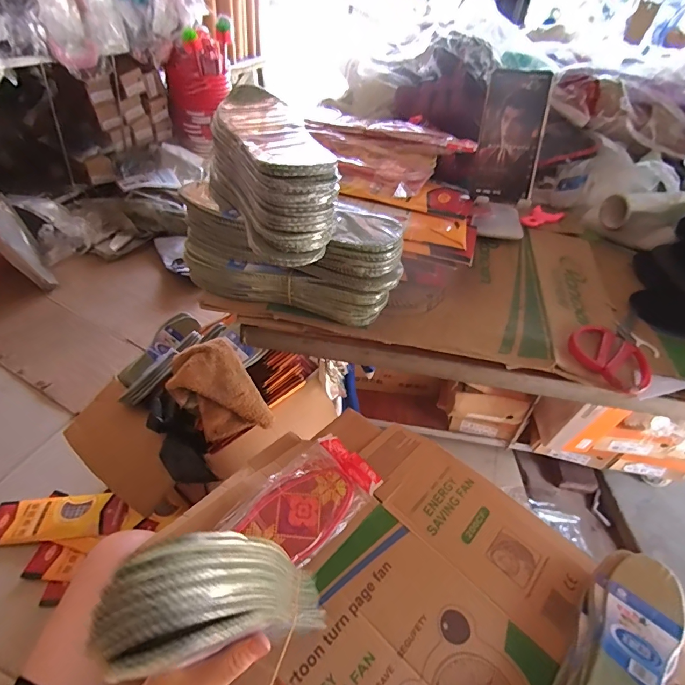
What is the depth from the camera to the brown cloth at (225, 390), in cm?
78.3
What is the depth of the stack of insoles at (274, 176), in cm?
37.4
